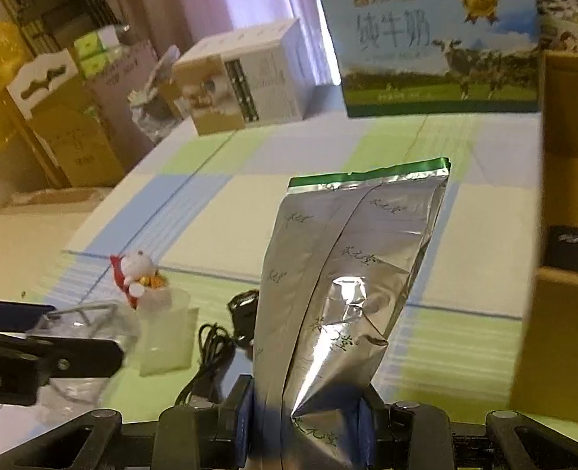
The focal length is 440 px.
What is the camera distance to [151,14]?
172.2cm

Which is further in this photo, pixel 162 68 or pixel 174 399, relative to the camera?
pixel 162 68

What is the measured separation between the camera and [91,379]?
205 mm

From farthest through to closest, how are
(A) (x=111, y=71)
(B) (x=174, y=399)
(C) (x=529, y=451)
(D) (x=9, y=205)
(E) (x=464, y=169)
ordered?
1. (D) (x=9, y=205)
2. (A) (x=111, y=71)
3. (E) (x=464, y=169)
4. (B) (x=174, y=399)
5. (C) (x=529, y=451)

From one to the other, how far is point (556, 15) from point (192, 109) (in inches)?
22.12

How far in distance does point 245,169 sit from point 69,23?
1.650 m

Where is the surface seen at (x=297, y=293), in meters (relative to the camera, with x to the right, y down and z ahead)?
(0.002, 0.014, 0.111)

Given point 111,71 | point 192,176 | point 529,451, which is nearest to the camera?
point 529,451

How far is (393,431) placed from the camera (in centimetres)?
9.1

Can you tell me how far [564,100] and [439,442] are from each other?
18.45 inches

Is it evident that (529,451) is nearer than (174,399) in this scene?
Yes

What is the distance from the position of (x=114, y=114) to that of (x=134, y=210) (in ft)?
2.615

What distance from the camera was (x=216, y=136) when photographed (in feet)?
2.323

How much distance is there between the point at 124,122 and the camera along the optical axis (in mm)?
1292

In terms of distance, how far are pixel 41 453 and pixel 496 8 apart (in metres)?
0.590

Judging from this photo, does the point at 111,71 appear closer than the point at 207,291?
No

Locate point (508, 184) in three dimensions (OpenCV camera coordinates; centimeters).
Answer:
(23.4, -5.8, 43.8)

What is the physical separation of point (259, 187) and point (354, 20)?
25.2 centimetres

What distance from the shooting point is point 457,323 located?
12.87 inches

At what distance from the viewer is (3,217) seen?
1.498m

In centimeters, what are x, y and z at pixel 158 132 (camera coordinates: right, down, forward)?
(-38.8, -30.8, 127.0)

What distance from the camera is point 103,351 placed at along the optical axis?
0.197m

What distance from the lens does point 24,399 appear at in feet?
0.461
